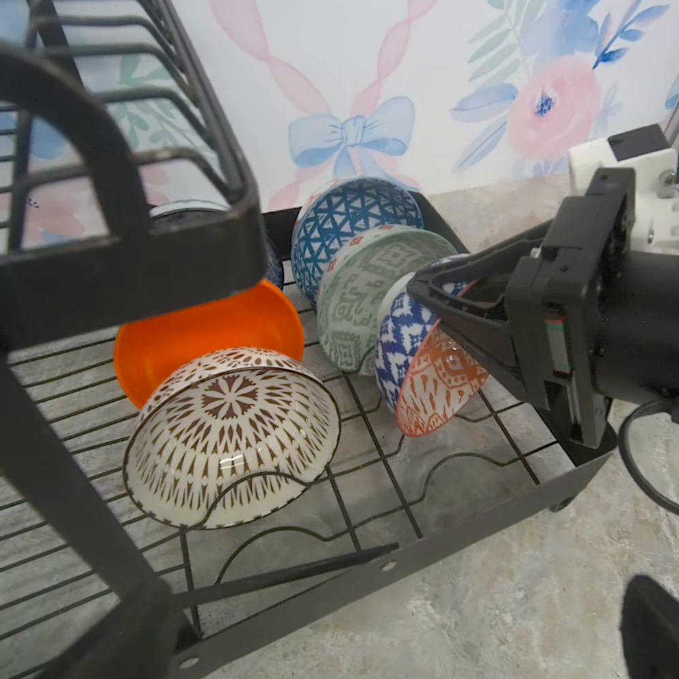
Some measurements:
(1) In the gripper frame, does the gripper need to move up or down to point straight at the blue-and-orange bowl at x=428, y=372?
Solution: down
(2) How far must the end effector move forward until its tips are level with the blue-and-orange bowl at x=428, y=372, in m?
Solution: approximately 0.166 m
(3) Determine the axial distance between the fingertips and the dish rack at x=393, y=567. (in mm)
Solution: approximately 103 mm
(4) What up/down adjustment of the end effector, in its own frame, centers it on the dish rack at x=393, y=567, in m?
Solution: down by 0.119 m
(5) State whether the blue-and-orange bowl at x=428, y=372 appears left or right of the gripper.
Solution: right
